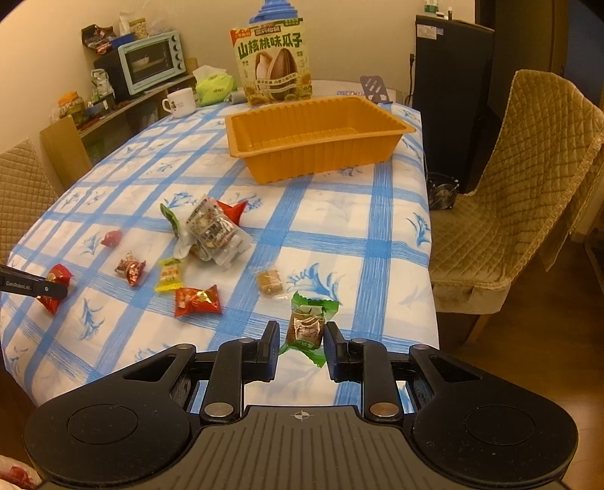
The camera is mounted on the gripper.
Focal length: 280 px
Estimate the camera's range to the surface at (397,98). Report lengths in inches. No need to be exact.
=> The depth is 29 inches.
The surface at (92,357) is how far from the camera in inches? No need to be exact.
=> Estimated at 9 inches.
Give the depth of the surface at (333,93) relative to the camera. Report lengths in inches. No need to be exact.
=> 30 inches.
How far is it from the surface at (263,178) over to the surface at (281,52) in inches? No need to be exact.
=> 19 inches
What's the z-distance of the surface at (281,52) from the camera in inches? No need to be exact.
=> Roughly 24 inches from the viewpoint.
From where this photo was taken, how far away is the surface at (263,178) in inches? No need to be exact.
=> I'd say 16 inches.
